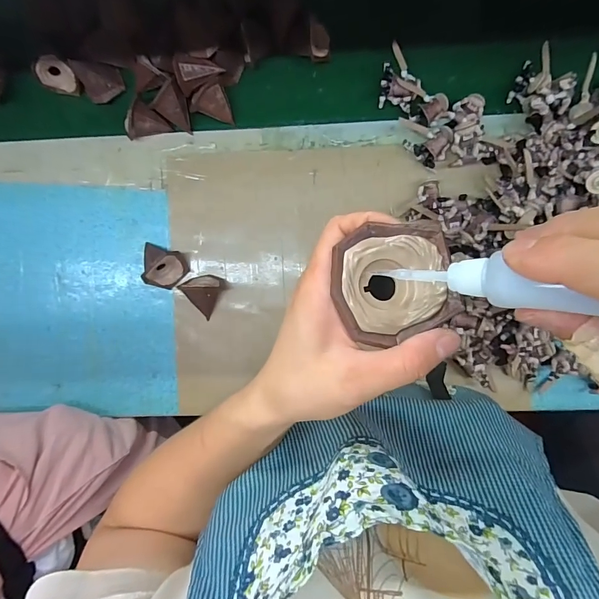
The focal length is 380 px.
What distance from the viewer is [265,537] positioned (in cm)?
19.8

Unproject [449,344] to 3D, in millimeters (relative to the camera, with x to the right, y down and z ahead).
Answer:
(74, 22, 187)

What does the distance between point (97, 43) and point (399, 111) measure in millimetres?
452

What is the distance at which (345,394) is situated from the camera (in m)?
0.188

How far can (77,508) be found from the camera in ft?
1.502

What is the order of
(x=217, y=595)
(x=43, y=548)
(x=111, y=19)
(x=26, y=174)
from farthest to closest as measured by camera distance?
(x=26, y=174) > (x=111, y=19) > (x=43, y=548) > (x=217, y=595)

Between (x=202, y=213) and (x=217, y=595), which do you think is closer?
(x=217, y=595)

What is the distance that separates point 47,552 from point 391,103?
0.730 m

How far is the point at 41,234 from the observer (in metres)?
0.610

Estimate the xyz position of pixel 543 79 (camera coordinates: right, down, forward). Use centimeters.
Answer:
(32.7, -29.5, 50.6)

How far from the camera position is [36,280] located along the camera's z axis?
24.09 inches

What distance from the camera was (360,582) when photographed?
182mm

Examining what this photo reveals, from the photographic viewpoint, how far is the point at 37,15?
555 mm

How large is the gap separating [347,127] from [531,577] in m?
0.558

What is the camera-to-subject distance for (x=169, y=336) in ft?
1.968

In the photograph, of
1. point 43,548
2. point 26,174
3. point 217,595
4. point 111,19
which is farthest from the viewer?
point 26,174

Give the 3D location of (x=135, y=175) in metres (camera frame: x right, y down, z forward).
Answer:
(-0.256, -0.195, 0.591)

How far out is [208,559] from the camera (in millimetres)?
209

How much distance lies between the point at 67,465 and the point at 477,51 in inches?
32.01

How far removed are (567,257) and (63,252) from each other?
0.677 m

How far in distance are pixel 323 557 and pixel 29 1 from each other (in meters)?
0.777

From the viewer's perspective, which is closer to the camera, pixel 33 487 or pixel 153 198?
pixel 33 487

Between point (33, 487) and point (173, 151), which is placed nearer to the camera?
point (33, 487)
